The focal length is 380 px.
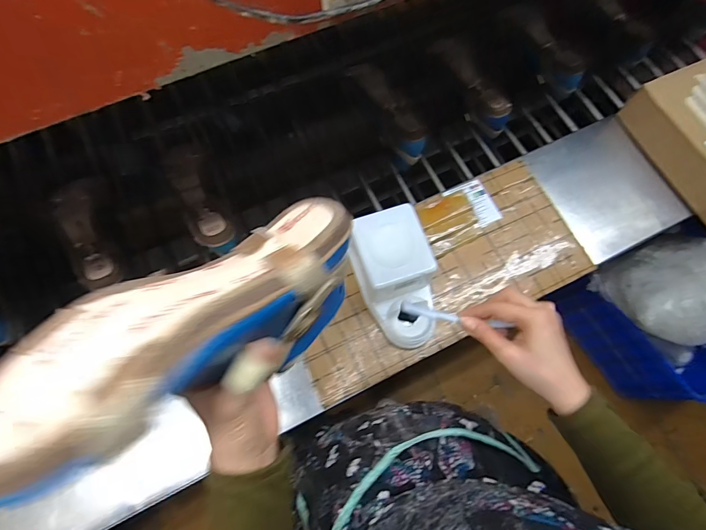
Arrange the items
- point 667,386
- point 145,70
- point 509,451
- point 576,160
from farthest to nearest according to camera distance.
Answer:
point 667,386, point 576,160, point 509,451, point 145,70

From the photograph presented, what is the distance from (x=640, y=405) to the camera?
1302 millimetres

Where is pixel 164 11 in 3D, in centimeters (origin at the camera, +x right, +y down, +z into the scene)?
(-11.7, -15.8, 24.0)

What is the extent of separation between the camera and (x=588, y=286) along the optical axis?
1.061 meters

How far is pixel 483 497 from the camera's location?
8.97 inches

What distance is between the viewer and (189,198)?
2.149 ft

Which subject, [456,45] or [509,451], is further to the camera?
[456,45]

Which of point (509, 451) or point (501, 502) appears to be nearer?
point (501, 502)

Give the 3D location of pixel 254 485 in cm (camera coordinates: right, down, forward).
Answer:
(-6.9, 15.5, 26.3)

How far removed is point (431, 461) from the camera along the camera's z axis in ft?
1.190

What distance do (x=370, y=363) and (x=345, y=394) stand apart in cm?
5.9

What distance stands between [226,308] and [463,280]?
1.563 feet

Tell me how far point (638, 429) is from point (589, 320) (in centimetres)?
48.8

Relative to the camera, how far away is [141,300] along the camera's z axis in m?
0.208

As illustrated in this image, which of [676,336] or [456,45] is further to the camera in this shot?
[676,336]

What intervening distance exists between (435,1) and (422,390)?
1.115m

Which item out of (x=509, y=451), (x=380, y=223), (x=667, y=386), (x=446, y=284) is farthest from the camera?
(x=667, y=386)

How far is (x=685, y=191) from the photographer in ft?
2.186

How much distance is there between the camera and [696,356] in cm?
119.3

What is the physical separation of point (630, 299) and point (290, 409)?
946 millimetres

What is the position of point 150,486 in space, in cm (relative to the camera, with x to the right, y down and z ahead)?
(-33.0, 36.1, 61.2)

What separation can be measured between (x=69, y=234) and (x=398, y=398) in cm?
101.2

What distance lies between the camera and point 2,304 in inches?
25.49
